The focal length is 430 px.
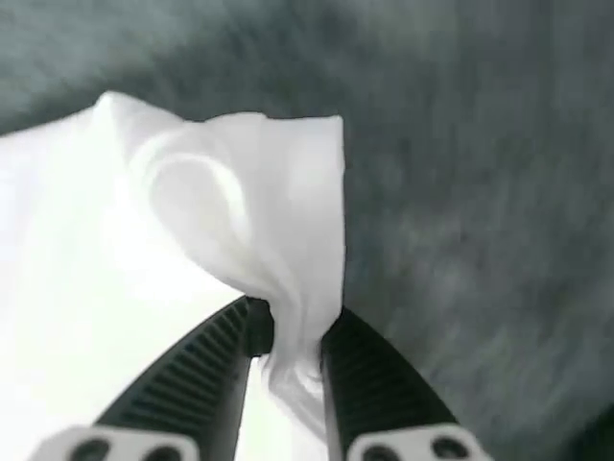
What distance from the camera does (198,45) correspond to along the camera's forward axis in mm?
127

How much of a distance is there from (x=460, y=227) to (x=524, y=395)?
3.03 inches

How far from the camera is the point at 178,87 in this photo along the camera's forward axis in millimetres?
131

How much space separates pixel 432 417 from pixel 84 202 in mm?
119

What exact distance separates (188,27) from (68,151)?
0.171ft

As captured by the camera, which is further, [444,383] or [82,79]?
[444,383]

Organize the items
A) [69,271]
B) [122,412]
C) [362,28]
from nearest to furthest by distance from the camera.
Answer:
1. [122,412]
2. [362,28]
3. [69,271]

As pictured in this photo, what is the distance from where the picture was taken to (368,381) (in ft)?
0.311

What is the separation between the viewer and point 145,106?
0.132m

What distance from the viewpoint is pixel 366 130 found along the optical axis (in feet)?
0.442

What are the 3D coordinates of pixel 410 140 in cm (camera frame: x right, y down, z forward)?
(2.9, -2.8, 13.6)

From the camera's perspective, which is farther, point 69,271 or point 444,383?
point 444,383

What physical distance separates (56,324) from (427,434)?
135mm

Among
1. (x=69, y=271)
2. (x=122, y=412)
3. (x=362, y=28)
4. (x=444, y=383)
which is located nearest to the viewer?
(x=122, y=412)

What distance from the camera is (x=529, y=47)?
12.4 cm

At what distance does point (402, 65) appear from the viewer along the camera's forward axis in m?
0.127

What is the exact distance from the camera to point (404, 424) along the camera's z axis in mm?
82

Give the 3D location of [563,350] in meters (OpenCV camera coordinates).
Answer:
(0.092, 0.044, 0.162)

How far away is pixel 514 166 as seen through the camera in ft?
0.452

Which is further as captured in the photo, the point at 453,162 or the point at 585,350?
the point at 585,350

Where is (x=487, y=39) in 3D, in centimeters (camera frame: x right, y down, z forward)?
(4.9, -5.4, 12.4)

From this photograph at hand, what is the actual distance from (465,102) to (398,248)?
5.1 centimetres

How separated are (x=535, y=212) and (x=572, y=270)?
26 millimetres
